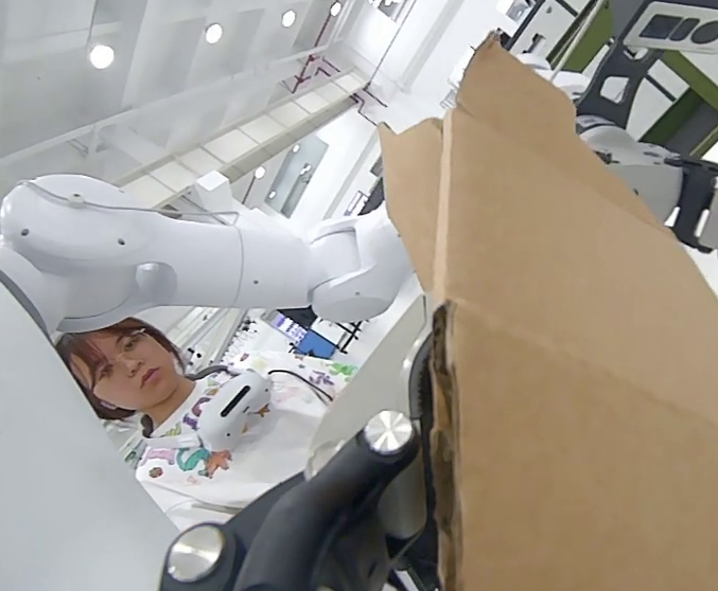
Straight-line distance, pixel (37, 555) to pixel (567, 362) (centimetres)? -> 39.6 centimetres
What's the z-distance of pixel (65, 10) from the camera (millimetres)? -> 4301 millimetres
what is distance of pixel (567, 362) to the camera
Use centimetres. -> 7.0 centimetres
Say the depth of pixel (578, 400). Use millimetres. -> 66 millimetres
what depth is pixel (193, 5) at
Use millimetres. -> 4954 millimetres
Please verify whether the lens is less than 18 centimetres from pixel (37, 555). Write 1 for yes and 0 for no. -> 0
